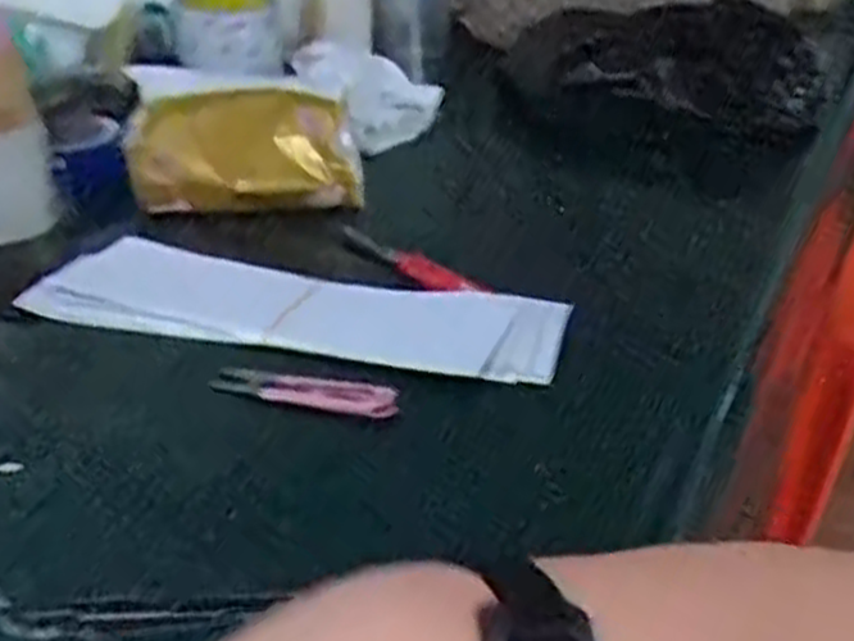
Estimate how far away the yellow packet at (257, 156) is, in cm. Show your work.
Edges: (126, 165), (358, 155)
Physical size: about 17.2 cm
Apparent size = sqrt((358 - 126)^2 + (165 - 155)^2) = 232 px
Focal length: about 990 px
Depth = focal length * physical size / apparent size = 990 * 17.2 / 232 = 73.4 cm
